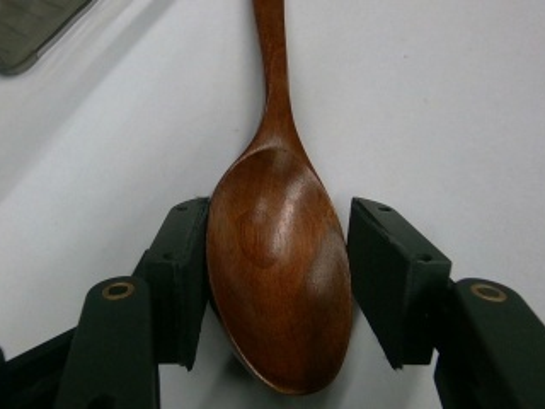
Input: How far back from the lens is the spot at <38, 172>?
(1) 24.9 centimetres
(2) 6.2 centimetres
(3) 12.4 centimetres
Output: (3)
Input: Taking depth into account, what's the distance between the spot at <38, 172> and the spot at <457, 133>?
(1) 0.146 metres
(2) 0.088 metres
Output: (1)
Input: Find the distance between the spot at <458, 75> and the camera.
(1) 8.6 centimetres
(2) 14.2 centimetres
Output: (2)
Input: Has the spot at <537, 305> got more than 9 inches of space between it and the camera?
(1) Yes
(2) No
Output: (2)
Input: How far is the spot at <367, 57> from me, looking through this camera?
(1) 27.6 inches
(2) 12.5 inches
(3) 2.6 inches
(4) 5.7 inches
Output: (4)
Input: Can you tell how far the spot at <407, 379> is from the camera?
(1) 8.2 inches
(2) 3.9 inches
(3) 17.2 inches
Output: (2)
